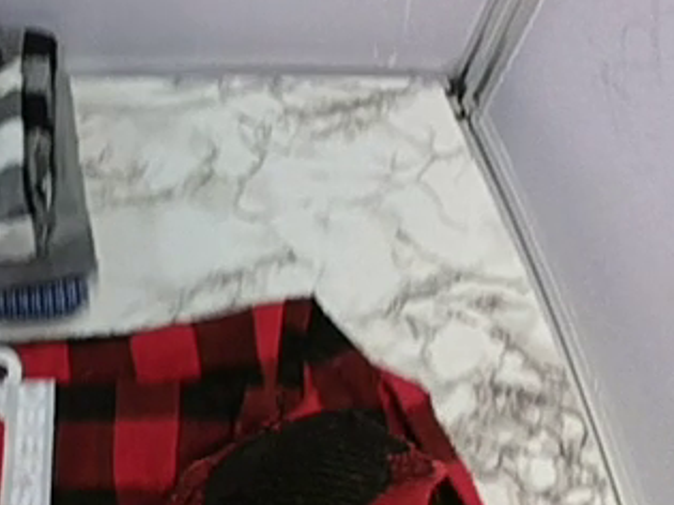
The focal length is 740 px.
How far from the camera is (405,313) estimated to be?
49.7cm

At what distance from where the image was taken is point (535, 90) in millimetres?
621

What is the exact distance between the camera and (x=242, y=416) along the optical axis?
40.5 centimetres

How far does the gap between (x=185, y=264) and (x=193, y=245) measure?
1.7cm

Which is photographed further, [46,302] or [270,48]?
[270,48]

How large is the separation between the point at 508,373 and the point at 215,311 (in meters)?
0.201

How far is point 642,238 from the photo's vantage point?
51.1 centimetres

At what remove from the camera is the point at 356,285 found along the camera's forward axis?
19.71 inches

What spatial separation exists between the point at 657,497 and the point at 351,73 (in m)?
0.419

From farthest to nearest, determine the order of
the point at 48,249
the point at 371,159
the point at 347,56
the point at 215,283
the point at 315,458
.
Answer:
the point at 347,56 → the point at 371,159 → the point at 215,283 → the point at 48,249 → the point at 315,458

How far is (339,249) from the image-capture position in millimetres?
515

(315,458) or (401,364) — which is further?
(401,364)

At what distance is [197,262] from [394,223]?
0.493ft

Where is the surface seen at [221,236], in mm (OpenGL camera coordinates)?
(-78, 11, -495)

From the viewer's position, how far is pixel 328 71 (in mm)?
624

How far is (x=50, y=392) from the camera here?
382 mm

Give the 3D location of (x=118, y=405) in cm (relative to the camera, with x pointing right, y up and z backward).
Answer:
(-11.8, -8.6, -39.0)

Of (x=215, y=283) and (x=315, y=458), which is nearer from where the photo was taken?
(x=315, y=458)

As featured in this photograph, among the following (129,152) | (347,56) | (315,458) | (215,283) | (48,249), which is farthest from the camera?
(347,56)

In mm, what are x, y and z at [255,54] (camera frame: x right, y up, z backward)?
(-67, 168, -610)

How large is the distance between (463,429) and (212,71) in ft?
1.127

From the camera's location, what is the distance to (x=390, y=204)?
1.808 ft

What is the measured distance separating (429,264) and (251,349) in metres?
0.157
